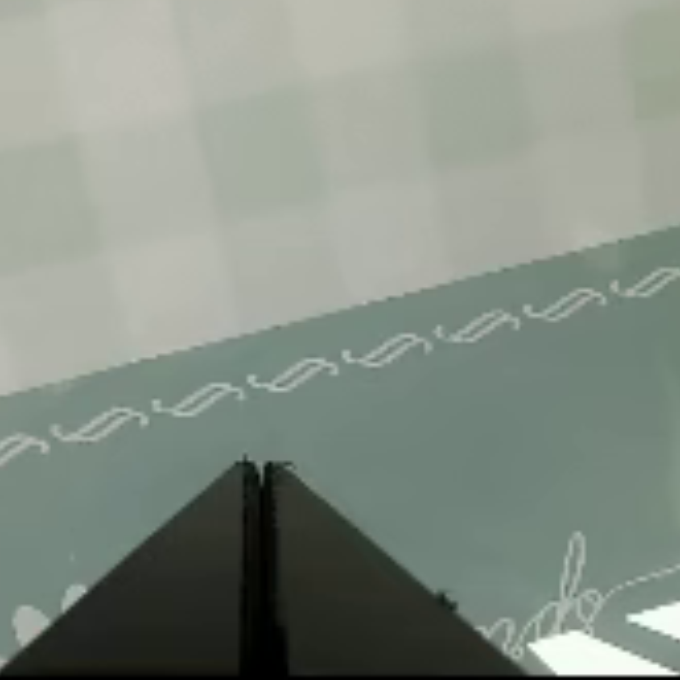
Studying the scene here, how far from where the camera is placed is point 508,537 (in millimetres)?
378

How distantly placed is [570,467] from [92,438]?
0.584 ft

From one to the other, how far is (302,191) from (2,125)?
101 millimetres

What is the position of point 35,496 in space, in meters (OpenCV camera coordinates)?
(-0.103, 0.053, 0.330)

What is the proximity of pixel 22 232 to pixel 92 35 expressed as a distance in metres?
0.068

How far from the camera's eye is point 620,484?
387 mm

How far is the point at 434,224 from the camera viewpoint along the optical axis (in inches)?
13.89

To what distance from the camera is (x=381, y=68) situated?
0.340 m

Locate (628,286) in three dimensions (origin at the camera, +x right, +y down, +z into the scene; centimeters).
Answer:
(10.7, -2.0, 37.5)

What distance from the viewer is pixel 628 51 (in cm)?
36.2

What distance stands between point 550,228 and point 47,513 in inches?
8.04

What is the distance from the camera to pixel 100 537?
0.338m

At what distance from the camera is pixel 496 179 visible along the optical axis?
35.6 centimetres

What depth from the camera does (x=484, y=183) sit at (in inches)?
13.98

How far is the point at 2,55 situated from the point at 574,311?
21.8cm

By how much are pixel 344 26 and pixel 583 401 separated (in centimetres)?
16.3

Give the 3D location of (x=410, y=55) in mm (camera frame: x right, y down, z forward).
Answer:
(24, -97, 342)

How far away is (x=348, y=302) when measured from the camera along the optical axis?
34.9 centimetres
